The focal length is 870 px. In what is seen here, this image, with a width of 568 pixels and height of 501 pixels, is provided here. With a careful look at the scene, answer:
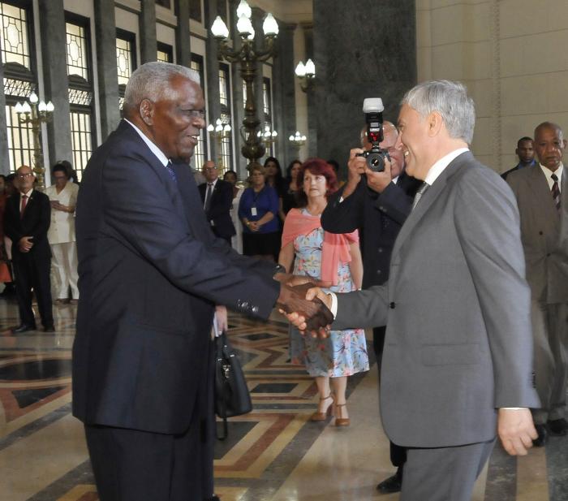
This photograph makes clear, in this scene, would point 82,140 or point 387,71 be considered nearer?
point 387,71

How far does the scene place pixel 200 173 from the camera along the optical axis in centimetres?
1338

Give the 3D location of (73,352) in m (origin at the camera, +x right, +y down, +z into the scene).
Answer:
(-0.74, 0.36, 3.07)

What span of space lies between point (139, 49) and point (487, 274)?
2255 cm

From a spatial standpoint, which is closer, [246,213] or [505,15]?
[505,15]

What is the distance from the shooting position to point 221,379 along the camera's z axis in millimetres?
3438

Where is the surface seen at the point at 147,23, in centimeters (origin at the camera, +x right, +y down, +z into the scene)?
(-374, -619, 2384)

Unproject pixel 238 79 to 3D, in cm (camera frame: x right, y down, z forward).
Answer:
(-167, -631, 3231)

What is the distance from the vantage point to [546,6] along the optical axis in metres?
7.80

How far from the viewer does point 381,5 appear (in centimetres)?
768

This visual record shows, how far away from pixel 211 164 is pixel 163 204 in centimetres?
878

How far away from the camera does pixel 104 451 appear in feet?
9.82

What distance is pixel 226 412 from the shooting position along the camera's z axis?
347 centimetres

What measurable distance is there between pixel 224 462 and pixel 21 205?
230 inches

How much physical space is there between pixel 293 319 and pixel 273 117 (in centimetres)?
3519

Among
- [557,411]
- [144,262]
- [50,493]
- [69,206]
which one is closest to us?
[144,262]

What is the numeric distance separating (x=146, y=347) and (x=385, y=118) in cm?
494

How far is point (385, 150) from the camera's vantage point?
355 cm

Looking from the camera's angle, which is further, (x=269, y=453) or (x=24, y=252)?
(x=24, y=252)

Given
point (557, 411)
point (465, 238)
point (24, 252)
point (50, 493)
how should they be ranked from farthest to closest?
point (24, 252)
point (557, 411)
point (50, 493)
point (465, 238)

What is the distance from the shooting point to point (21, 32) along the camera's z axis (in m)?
18.6

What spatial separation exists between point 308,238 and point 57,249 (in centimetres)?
649

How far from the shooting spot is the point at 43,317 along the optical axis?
31.7ft
